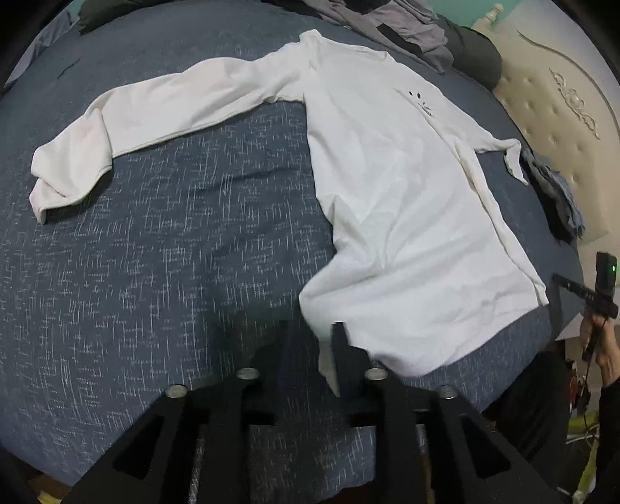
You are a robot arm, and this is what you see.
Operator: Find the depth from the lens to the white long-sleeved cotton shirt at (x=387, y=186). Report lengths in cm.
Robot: 22.9cm.
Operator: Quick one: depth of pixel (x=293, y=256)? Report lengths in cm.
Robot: 18.1cm.
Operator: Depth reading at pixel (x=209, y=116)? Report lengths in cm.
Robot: 18.6cm.
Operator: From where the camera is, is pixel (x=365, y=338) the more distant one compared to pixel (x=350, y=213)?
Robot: No.
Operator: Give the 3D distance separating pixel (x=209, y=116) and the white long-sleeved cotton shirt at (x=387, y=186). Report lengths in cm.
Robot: 19.4cm.
